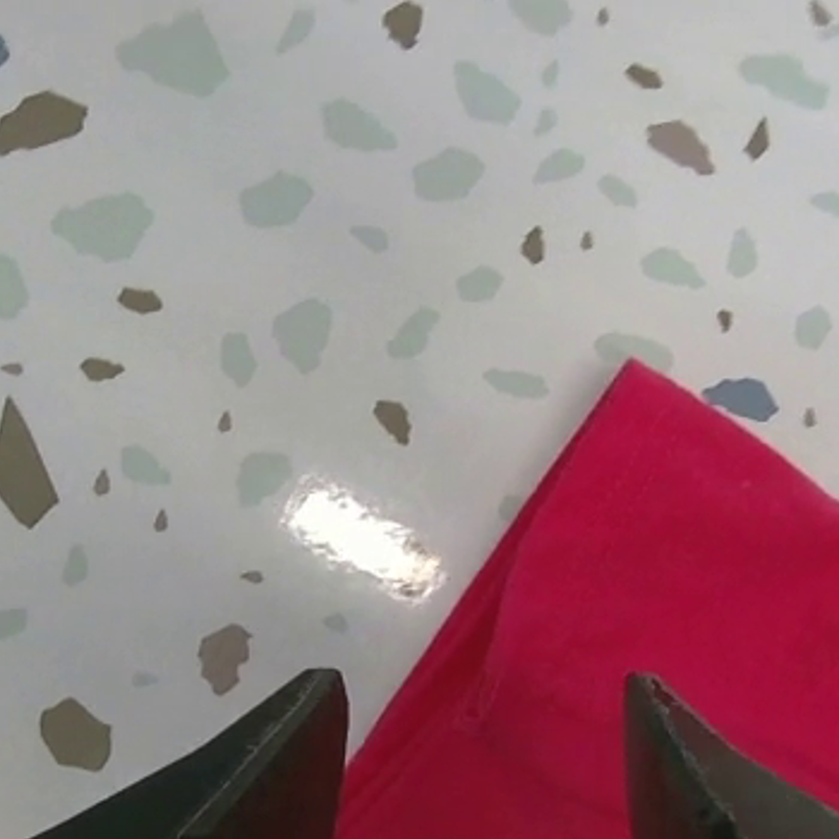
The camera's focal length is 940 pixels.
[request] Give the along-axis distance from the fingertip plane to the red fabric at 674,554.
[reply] 73mm
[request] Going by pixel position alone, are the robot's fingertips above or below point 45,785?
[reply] Above
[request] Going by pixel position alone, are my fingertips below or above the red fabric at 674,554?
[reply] Below
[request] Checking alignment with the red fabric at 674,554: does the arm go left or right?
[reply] Right
